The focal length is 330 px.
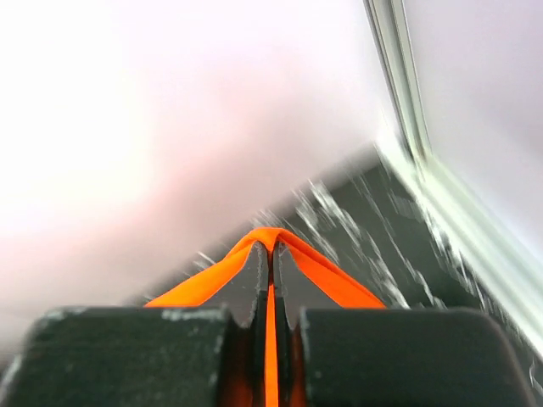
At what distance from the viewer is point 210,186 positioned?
509 millimetres

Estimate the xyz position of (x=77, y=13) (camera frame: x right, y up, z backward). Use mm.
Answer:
(-173, 170, -288)

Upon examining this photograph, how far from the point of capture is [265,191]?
0.563m

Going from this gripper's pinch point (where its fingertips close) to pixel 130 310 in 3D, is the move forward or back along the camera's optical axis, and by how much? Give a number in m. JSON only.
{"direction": "back", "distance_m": 0.115}

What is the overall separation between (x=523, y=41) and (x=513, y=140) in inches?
3.98

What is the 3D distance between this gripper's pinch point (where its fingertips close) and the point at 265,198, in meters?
0.432

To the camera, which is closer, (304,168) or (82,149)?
(82,149)

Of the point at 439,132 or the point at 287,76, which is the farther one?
the point at 439,132

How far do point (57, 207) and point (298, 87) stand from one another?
354 mm

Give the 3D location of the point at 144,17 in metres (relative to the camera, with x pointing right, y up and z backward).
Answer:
(-0.122, 0.178, -0.308)

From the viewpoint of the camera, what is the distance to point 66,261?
524 millimetres

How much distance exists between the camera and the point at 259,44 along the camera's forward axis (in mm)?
365

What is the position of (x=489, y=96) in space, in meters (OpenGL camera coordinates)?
(0.189, 0.098, -0.290)

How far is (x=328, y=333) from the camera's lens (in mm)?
32

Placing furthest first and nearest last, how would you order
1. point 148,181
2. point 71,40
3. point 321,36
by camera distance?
1. point 148,181
2. point 321,36
3. point 71,40

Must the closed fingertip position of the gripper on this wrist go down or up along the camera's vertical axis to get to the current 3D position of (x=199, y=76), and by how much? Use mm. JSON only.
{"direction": "up", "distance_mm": 165}

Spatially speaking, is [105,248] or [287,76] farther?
[105,248]

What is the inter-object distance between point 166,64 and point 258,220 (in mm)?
323

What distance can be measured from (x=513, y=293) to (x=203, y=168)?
1.382 ft

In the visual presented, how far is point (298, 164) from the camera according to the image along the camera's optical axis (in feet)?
1.766

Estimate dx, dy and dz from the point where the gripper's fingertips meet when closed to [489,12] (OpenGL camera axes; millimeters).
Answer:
(154, 158, -85)

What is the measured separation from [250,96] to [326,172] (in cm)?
22.1

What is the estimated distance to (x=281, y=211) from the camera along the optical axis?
59.1 centimetres

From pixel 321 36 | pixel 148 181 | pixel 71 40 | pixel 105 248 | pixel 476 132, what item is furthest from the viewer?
pixel 105 248

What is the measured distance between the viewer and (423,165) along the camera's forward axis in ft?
1.684

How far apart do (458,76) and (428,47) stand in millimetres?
46

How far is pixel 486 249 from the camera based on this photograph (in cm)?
41.5
